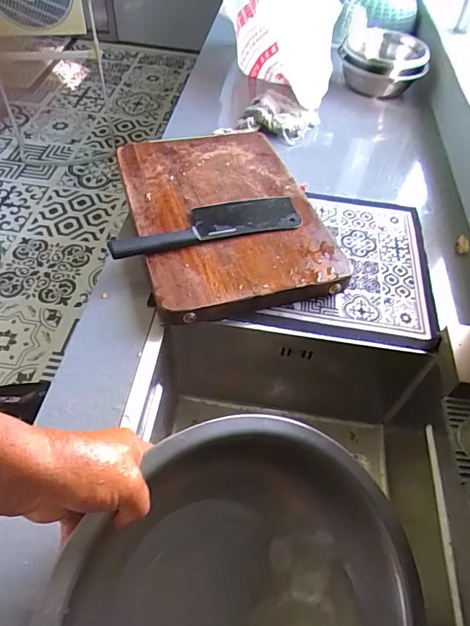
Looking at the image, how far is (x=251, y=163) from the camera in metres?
0.765

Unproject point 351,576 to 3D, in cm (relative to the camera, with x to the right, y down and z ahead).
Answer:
(12.3, 27.8, 46.6)

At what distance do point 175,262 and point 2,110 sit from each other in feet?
7.199

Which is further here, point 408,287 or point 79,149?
point 79,149

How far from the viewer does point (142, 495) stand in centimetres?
32.2

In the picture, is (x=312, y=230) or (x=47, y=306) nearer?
(x=312, y=230)

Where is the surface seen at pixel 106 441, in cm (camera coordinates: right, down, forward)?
(-9.4, 9.4, 32.2)

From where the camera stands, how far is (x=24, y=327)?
5.096ft

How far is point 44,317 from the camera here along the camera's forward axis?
5.207ft

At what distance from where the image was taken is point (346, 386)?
771 mm

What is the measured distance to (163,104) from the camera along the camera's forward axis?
2.453 m

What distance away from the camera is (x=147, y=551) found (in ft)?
1.409

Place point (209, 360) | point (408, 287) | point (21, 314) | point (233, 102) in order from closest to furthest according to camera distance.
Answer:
point (408, 287) < point (209, 360) < point (233, 102) < point (21, 314)

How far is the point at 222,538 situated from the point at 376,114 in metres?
0.958

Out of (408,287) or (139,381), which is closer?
(139,381)

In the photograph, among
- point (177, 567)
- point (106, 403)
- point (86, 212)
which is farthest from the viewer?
point (86, 212)

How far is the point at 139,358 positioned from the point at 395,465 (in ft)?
1.418

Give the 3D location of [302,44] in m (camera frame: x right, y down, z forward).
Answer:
(0.168, -0.665, 1.094)

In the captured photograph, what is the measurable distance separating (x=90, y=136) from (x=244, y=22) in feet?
5.578

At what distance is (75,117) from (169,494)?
255.7 centimetres

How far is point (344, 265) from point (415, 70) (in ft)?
2.044

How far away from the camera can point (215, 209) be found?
0.672 meters

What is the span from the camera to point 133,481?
315 mm
